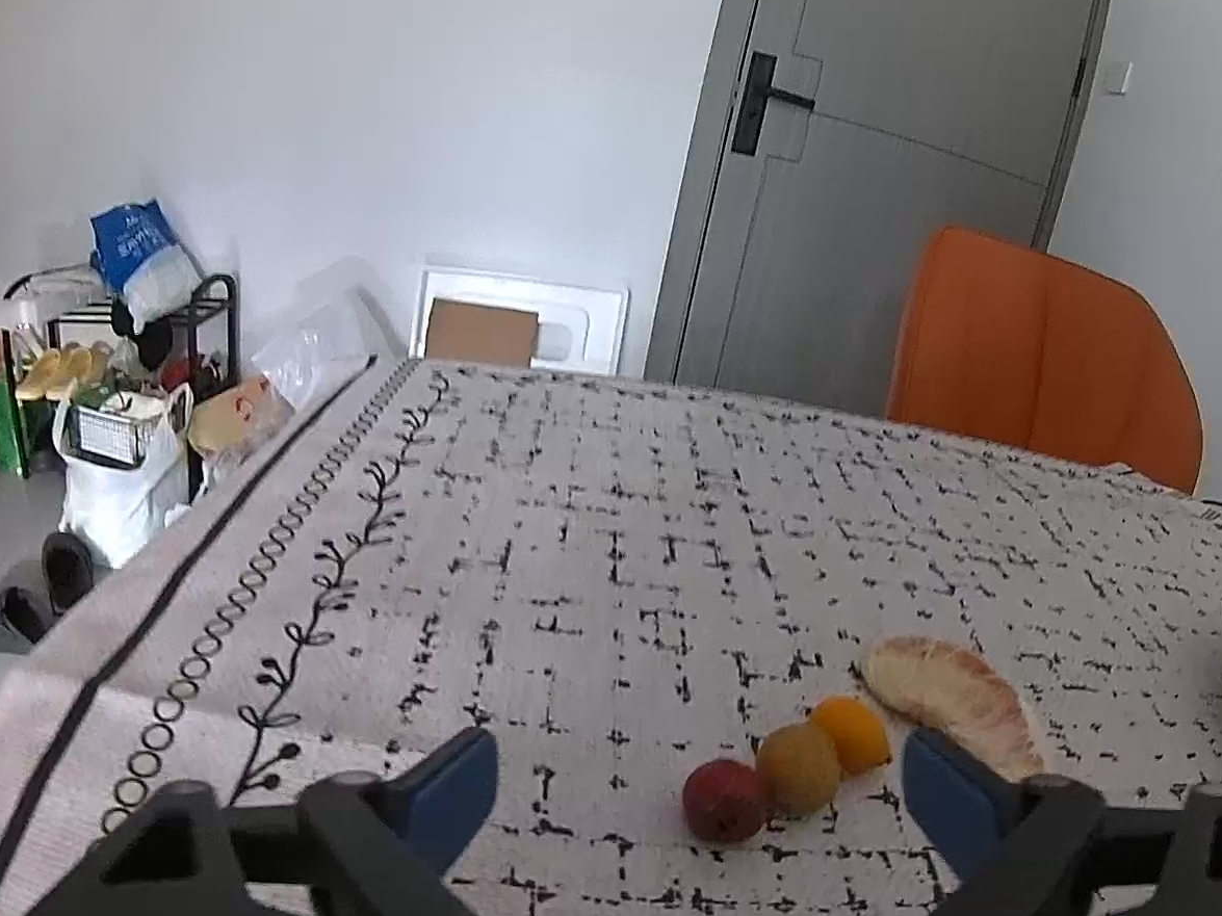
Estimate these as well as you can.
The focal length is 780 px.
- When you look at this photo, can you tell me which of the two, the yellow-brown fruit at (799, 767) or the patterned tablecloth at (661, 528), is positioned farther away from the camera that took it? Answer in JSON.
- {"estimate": "patterned tablecloth"}
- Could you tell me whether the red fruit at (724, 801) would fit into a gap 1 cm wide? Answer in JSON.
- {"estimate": false}
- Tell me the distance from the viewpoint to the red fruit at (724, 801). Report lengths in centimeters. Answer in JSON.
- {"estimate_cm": 20}
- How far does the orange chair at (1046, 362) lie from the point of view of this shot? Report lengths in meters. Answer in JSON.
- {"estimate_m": 0.86}
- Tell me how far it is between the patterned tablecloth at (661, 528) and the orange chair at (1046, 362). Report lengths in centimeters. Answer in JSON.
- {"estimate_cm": 70}
